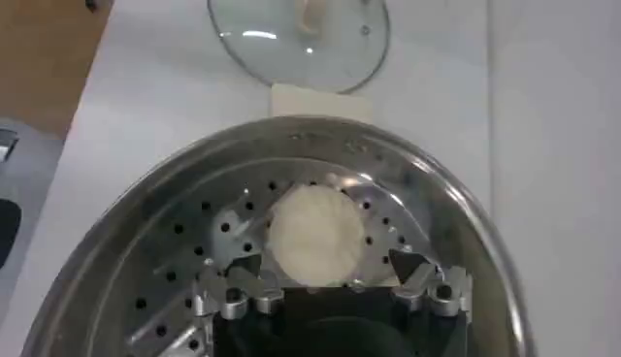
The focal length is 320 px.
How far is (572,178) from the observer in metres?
0.408

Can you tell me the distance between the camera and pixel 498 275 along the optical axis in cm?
22.0

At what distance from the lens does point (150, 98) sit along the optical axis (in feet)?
1.294

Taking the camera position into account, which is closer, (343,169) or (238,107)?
(343,169)

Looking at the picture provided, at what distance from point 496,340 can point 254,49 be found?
431 millimetres

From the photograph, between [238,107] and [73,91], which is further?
[73,91]

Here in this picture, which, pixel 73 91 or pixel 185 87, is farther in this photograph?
pixel 73 91

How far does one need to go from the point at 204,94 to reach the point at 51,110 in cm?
89.7

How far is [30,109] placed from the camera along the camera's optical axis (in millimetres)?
972

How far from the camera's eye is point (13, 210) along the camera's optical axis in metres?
0.706

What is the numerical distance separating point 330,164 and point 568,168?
35.3cm

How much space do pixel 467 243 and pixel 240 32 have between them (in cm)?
39.9

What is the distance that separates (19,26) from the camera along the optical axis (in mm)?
1017

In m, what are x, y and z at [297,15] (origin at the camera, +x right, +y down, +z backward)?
(-0.021, -0.233, -0.436)

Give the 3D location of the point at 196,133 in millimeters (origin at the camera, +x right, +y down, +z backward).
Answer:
(-148, -63, -401)

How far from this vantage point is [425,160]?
0.721ft

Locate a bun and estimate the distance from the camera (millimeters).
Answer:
(314, 235), 212 millimeters

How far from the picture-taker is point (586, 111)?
0.406 metres
